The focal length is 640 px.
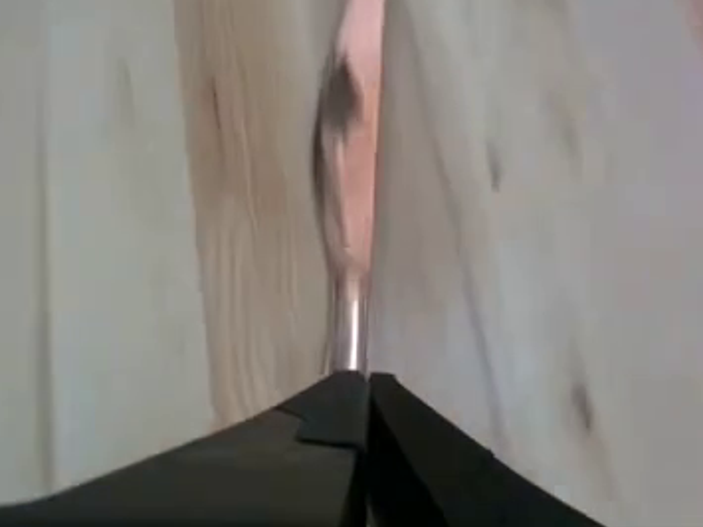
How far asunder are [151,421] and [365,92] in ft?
0.390

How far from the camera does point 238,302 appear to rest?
0.595ft

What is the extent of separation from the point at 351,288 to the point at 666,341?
9.1cm

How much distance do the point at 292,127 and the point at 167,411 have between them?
9.3cm

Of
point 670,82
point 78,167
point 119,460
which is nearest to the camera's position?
point 119,460

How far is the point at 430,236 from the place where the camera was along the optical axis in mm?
194

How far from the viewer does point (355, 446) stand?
77 millimetres

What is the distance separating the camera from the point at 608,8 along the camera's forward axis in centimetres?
22.7

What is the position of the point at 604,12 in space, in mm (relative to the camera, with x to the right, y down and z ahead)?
(84, -84, 226)

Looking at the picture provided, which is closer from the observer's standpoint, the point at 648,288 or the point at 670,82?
the point at 648,288

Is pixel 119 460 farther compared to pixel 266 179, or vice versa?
pixel 266 179

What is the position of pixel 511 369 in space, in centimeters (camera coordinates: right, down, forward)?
(4.4, 3.0, 18.3)

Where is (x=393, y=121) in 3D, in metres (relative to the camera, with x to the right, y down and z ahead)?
(0.012, -0.044, 0.205)

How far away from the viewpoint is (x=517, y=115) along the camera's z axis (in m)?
0.210

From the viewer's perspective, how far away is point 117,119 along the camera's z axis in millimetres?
196

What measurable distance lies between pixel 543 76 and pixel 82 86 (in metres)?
0.147

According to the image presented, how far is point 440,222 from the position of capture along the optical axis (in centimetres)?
19.5

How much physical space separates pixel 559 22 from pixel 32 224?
181 mm

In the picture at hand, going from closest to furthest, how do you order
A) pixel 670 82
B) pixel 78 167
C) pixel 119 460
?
1. pixel 119 460
2. pixel 78 167
3. pixel 670 82

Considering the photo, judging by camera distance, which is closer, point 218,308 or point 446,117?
point 218,308

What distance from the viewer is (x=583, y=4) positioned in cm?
22.6

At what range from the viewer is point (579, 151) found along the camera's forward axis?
0.208m

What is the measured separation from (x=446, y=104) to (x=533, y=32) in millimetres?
41
